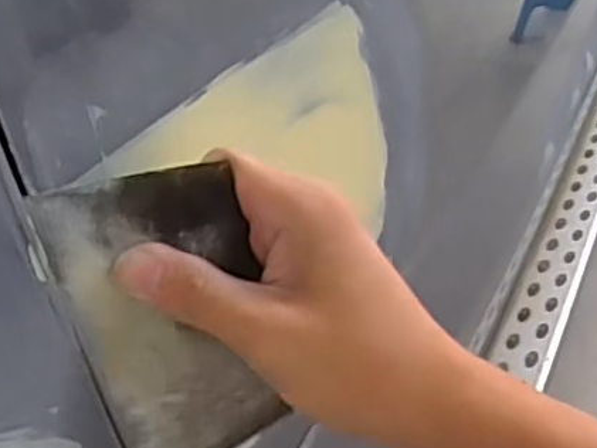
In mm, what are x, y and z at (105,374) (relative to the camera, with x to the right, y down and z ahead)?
(-69, 55, 316)

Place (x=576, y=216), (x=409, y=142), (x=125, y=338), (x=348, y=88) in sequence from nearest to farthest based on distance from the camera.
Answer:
(x=125, y=338), (x=348, y=88), (x=409, y=142), (x=576, y=216)

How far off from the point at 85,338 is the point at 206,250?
53 mm

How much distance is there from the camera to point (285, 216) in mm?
305

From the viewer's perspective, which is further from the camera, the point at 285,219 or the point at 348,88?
the point at 348,88

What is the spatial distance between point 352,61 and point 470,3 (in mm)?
1105

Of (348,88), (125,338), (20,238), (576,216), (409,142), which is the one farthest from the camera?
(576,216)

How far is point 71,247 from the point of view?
11.70 inches

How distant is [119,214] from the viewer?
30.3cm

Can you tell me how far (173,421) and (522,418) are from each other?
0.444ft

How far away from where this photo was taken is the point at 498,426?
0.948 feet

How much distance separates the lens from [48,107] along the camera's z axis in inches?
11.29

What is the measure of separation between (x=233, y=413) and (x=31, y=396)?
91mm

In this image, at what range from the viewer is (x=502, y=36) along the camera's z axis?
1502 mm

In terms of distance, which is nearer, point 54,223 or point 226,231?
point 54,223

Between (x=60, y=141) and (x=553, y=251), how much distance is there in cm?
91.5

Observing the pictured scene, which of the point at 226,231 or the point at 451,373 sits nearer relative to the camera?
the point at 451,373

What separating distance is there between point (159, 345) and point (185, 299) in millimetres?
33

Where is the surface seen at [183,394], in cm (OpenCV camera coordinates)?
(-4.5, 6.7, 34.0)

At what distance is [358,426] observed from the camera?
289 mm

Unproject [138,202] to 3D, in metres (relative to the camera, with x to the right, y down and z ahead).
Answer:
(-0.056, -0.008, 0.306)

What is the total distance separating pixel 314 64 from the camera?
425 millimetres

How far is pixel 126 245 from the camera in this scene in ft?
1.016
